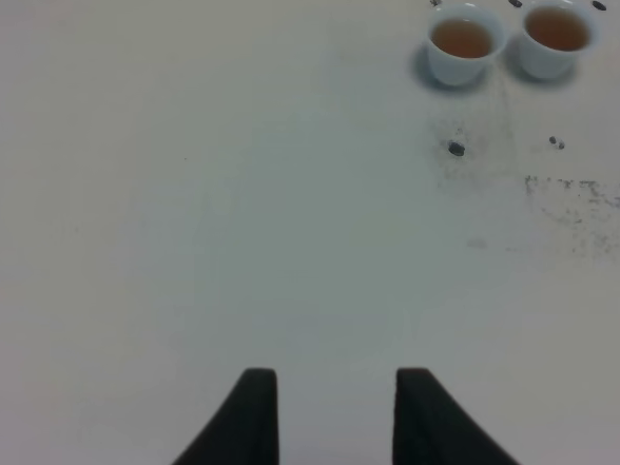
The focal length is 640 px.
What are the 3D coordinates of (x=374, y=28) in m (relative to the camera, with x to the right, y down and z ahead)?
(0.050, -0.158, 0.499)

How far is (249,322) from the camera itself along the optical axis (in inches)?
14.53

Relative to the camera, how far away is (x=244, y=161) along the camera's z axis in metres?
0.426

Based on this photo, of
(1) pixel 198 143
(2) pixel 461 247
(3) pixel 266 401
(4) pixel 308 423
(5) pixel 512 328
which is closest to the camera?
(3) pixel 266 401

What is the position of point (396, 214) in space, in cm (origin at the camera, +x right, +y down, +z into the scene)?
(5.6, -1.2, 41.2)

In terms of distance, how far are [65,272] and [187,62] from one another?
0.179 metres

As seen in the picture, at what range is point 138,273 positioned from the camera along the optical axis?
380 mm

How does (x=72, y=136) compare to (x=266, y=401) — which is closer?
(x=266, y=401)

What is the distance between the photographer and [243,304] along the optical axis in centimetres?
37.4

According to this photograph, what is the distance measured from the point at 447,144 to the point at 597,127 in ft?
0.375

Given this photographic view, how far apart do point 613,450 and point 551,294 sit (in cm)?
9.3

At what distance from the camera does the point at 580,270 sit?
400 millimetres

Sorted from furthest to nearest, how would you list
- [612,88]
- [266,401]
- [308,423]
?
[612,88]
[308,423]
[266,401]

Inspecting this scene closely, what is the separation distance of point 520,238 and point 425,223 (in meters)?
0.061

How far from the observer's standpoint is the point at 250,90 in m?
0.458

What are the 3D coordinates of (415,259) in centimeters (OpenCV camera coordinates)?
(6.6, 1.7, 39.6)

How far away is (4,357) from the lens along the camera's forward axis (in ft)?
1.148

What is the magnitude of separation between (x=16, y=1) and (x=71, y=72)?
3.41 inches

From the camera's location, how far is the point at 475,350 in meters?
0.368

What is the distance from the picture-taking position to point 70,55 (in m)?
0.463

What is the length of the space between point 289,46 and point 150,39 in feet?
0.335

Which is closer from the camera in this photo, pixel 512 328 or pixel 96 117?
pixel 512 328

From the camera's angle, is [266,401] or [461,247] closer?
[266,401]
